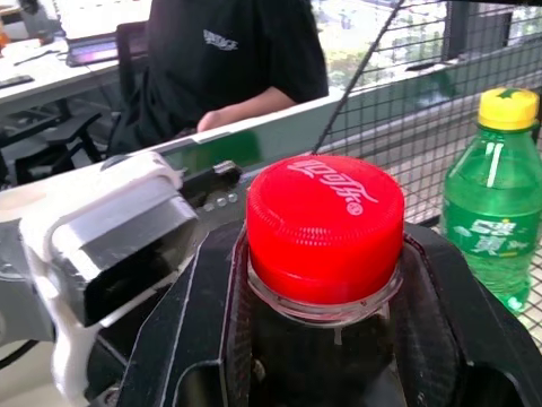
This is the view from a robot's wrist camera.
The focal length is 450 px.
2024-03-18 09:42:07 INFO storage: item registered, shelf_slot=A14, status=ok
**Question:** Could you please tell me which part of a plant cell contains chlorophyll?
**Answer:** Chlorophyll is found in the chloroplasts.

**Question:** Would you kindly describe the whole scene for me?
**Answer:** A black gripper is around a bottle with a red cap in the foreground, and a green bottle with a yellow cap stands to the right beside a black wire mesh. Behind them, a person in a black T-shirt is near a white desk with a laptop on it. Some white and black equipment is visible on the left.

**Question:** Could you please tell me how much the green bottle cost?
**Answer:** I'm sorry, but the photo doesn't show what the bottle cost.

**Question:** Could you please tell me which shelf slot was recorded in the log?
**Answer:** The recorded shelf slot is A14.

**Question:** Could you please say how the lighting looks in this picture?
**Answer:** Bright, with a washed-out background.

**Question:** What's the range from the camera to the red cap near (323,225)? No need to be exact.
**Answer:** Approx. 72 mm.

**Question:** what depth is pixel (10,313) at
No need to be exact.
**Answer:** Approx. 206 mm.

